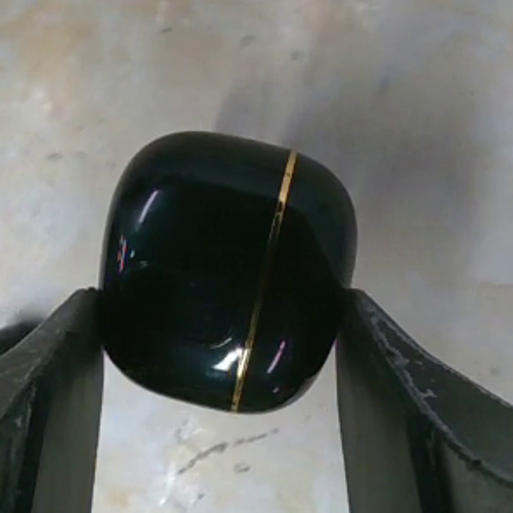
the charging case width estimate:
0.043 m
